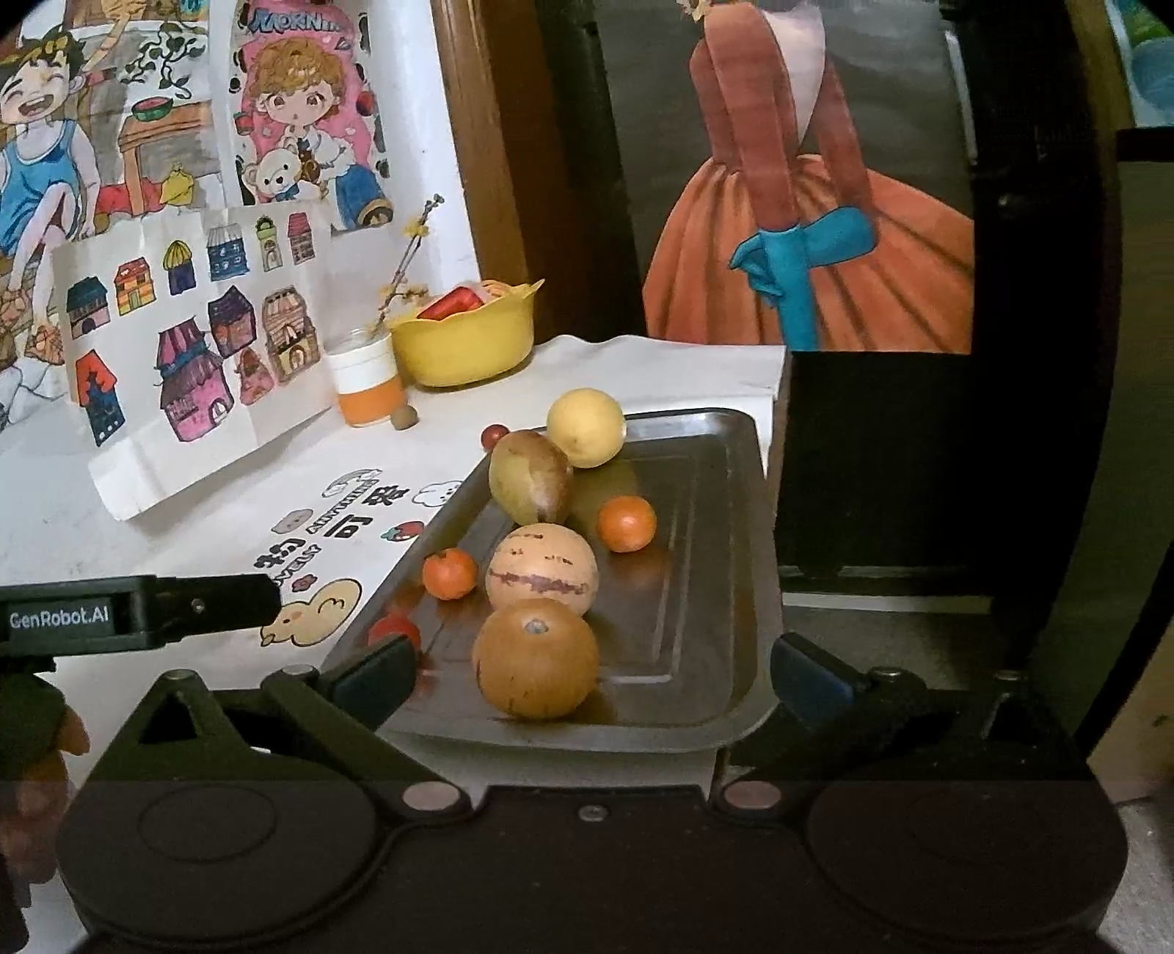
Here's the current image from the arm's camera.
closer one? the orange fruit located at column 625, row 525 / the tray the tray
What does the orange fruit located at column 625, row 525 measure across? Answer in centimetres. 3.1 cm
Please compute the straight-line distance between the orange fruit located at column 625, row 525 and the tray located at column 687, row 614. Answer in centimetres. 6.3 cm
